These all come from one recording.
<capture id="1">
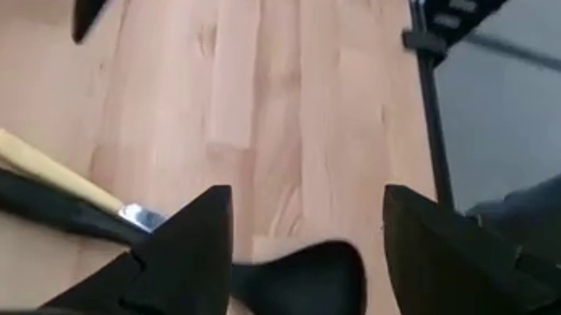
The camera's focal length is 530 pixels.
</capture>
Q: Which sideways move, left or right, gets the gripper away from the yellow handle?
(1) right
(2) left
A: (1)
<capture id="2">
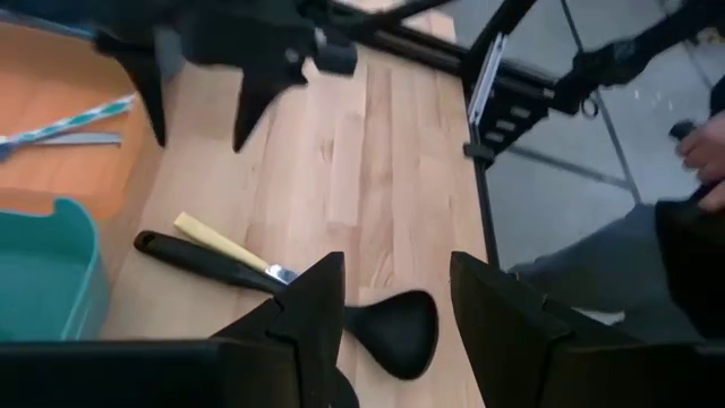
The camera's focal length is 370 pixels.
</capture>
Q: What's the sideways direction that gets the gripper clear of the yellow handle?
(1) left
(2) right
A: (2)
